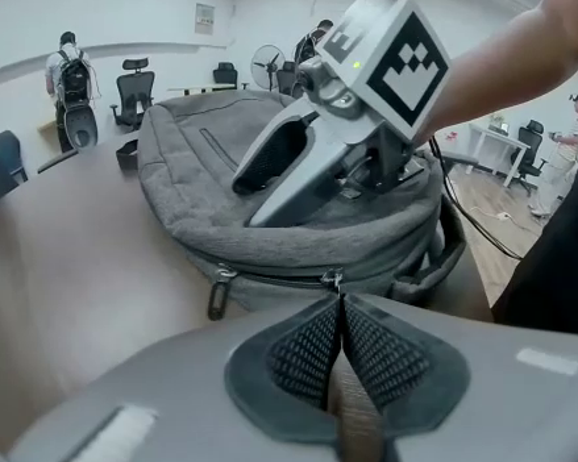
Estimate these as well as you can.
Input: Estimate the real-world distance between pixel (331,127) and pixel (473,133).
[A] 141.6 in
[B] 95.3 in
Output: A
Input: How much further away from here is pixel (254,30) than pixel (252,140)?
[A] 42.5 in
[B] 410.7 in
[C] 192.8 in
[D] 90.5 in
Output: D
Input: How far away does pixel (250,157) sit from the point where this was shot?
[A] 7.1 in
[B] 12.1 in
Output: A
Input: Camera distance of pixel (331,127)?
[A] 9.2 in
[B] 4.9 in
[C] 2.6 in
Output: B
Input: What's the length of the vector from pixel (344,145) to pixel (317,62)?
[A] 6.2 in
[B] 4.2 in
[C] 2.8 in
[D] 9.3 in
Output: C
Input: Estimate the camera's range to pixel (317,62).
[A] 8.6 in
[B] 1.3 in
[C] 4.5 in
[D] 2.4 in
Output: C
Input: What depth does the camera see pixel (473,133) at?
[A] 340.8 in
[B] 77.9 in
[C] 162.9 in
[D] 713.1 in
Output: B
